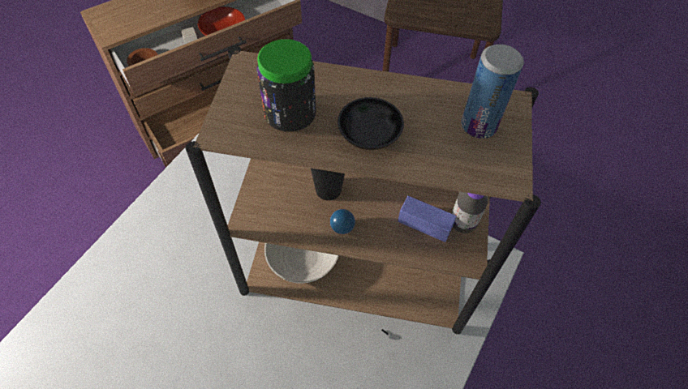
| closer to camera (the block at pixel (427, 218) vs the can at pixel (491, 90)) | the can |
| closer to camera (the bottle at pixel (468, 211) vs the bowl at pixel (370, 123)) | the bowl |
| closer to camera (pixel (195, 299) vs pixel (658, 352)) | pixel (195, 299) |
